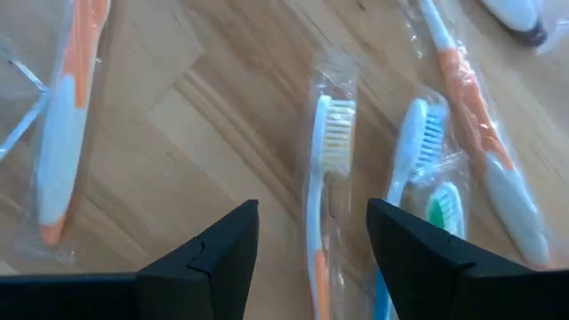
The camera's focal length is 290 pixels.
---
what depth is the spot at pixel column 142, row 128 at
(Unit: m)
Approx. 0.122 m
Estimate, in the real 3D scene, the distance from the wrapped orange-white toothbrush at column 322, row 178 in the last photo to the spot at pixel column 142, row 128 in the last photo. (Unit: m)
Approx. 0.079 m
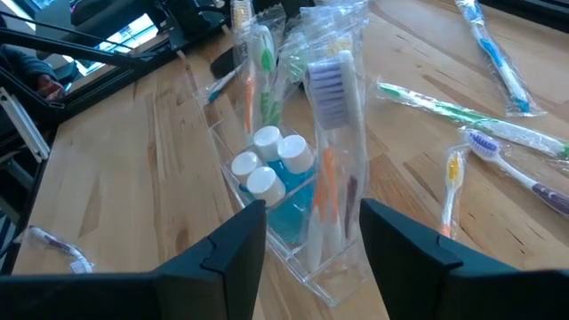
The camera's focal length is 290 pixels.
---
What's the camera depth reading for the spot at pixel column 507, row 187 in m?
Approx. 0.233 m
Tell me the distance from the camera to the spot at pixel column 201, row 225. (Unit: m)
Approx. 0.321 m
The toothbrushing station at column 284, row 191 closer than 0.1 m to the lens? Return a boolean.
False
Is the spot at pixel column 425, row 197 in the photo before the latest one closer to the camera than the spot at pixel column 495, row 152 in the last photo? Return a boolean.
True
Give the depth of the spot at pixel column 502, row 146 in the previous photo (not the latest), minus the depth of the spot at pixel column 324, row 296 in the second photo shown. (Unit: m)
-0.105 m
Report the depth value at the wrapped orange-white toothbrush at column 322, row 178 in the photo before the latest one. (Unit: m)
Approx. 0.121 m
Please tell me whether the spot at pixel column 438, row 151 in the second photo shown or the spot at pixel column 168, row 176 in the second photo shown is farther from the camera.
The spot at pixel column 168, row 176 in the second photo shown
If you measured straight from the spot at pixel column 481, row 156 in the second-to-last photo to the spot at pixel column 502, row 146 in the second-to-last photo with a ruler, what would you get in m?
Approx. 0.010 m
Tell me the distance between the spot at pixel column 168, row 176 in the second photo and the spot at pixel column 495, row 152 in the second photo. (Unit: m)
Approx. 0.374 m
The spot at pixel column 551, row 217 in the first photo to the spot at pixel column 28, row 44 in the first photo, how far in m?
Approx. 0.243 m
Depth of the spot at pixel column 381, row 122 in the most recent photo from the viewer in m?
Approx. 0.320 m
